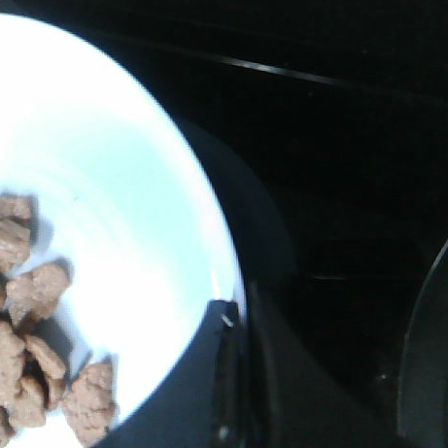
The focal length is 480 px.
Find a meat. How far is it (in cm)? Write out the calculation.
Pixel: (87, 404)
Opposite edges: (63, 407), (114, 403)
Size in the image = √((114 - 63)² + (407 - 403)²) = 51 px
Physical size ≈ 1.6 cm
Depth = focal length · physical size / size in the image = 480 · 1.6 / 51 = 15.1 cm
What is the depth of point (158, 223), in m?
0.134
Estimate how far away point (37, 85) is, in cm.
13.7
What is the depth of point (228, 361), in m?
0.085
